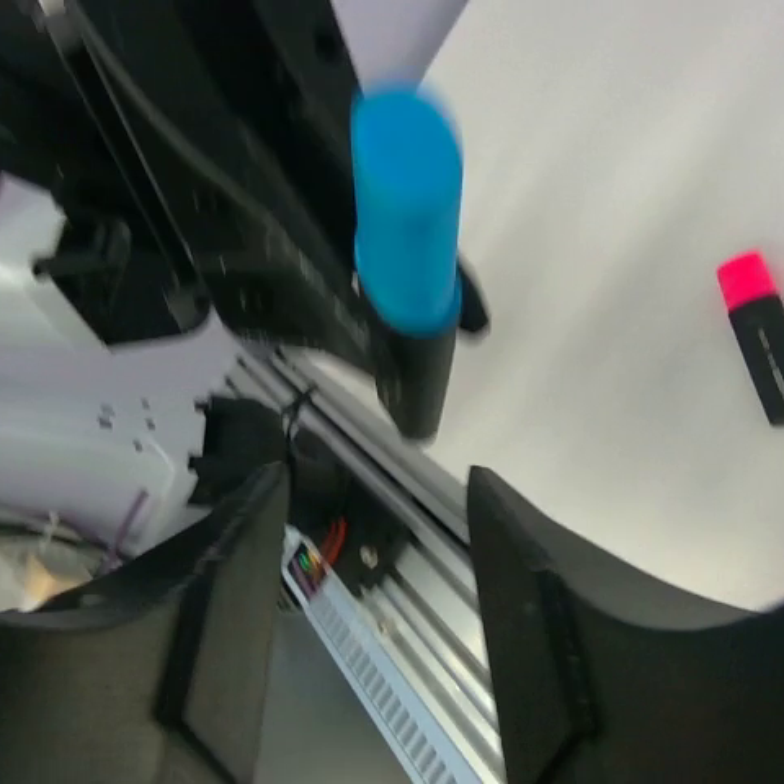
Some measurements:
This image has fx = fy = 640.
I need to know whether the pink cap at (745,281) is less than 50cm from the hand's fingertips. Yes.
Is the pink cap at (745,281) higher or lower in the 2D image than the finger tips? Higher.
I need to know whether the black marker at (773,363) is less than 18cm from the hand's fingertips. No.
